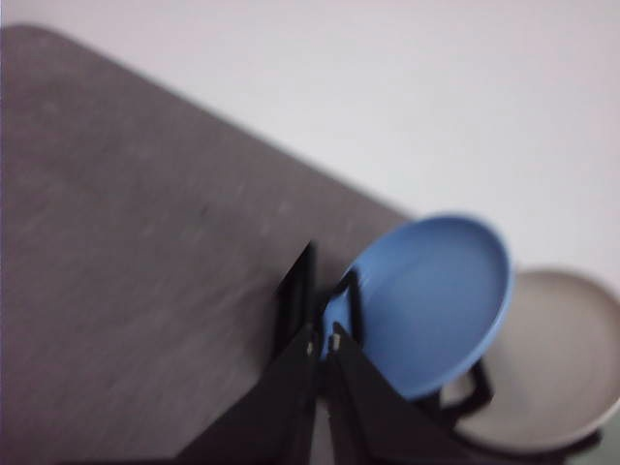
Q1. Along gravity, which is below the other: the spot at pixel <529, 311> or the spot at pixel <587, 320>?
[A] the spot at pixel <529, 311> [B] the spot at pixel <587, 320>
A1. A

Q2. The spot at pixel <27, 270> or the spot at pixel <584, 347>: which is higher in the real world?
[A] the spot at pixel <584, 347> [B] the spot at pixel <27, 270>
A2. A

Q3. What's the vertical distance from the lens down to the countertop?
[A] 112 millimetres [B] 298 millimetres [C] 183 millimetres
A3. B

